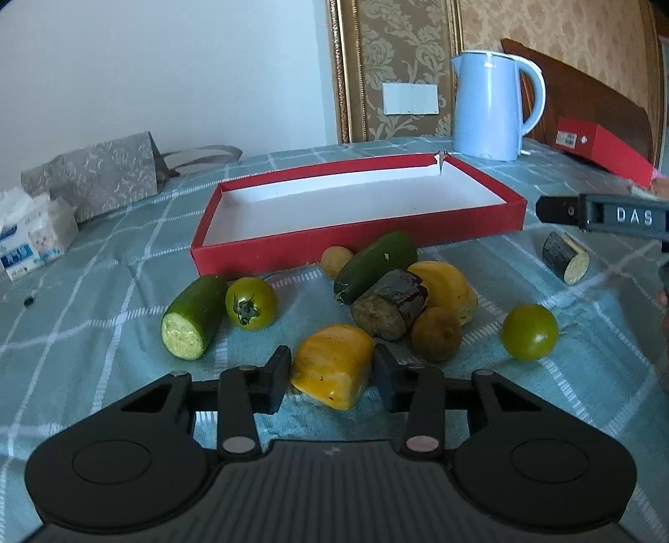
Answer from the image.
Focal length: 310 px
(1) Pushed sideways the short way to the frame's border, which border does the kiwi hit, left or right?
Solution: Right.
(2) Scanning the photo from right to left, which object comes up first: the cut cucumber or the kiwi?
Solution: The kiwi.
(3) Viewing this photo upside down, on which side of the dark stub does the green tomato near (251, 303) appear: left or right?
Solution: Right.
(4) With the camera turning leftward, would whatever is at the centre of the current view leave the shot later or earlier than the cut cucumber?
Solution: Earlier.
